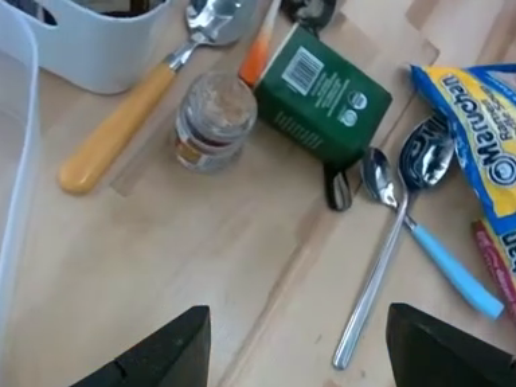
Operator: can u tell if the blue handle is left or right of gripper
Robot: right
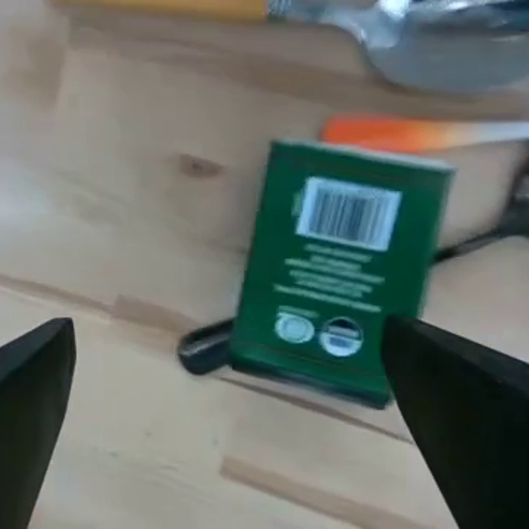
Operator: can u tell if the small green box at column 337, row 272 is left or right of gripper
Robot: right
